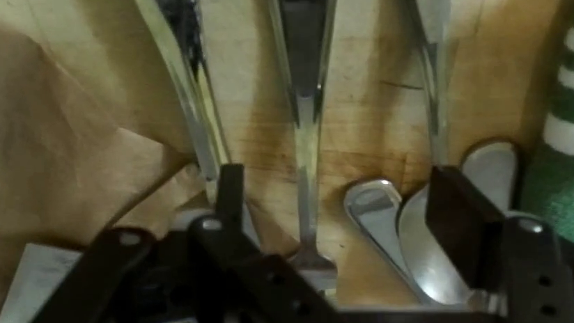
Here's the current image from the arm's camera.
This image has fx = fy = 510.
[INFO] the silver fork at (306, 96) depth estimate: 18.3cm
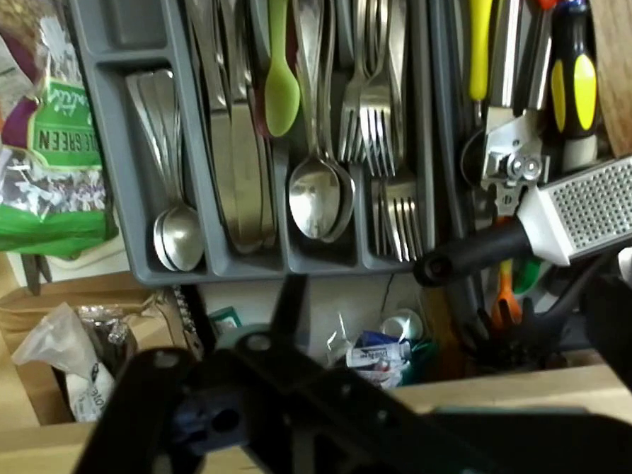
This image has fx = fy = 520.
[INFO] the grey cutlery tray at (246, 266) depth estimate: 45.6cm
